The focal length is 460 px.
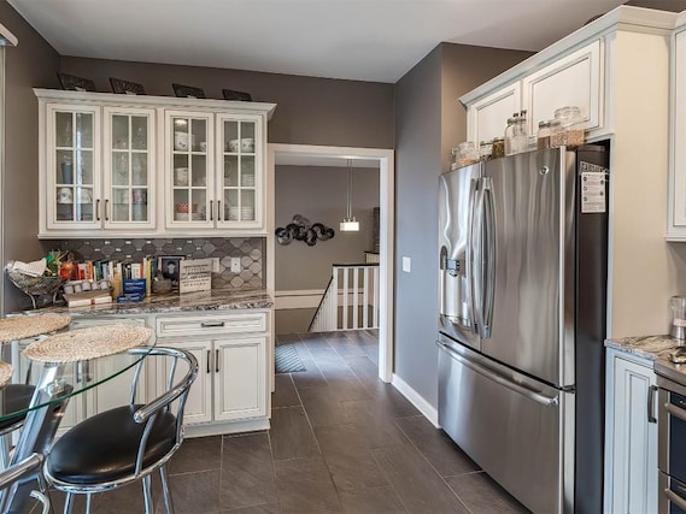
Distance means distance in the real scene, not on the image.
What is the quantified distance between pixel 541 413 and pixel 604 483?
388mm

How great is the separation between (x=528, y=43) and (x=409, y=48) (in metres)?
0.87

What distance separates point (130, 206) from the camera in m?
3.35

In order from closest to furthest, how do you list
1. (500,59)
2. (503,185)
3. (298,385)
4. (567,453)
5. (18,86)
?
(567,453) < (503,185) < (18,86) < (500,59) < (298,385)

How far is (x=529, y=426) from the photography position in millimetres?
2226

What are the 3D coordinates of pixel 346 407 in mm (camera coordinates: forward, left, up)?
(3657, -31, -1207)

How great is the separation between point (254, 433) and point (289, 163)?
19.6 ft

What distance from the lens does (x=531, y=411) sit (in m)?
2.21

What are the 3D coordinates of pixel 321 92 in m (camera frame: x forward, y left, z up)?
(4.01, 0.19, 1.45)

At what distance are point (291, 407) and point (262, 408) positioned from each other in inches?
19.5

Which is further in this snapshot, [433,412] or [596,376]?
[433,412]

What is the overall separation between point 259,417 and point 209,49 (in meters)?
2.70

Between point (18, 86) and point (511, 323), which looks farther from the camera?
point (18, 86)

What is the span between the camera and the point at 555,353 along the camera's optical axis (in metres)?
2.06

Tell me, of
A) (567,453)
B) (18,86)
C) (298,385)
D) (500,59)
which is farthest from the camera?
(298,385)

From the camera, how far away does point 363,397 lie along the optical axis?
3866 millimetres

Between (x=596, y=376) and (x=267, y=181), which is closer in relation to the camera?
(x=596, y=376)

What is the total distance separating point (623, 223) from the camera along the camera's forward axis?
2.02 m

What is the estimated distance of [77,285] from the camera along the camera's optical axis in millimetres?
3163

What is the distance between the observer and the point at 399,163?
159 inches

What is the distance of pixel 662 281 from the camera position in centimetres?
210

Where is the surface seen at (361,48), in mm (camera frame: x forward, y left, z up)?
(3363, -135, 1537)

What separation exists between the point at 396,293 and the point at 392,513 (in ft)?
6.88
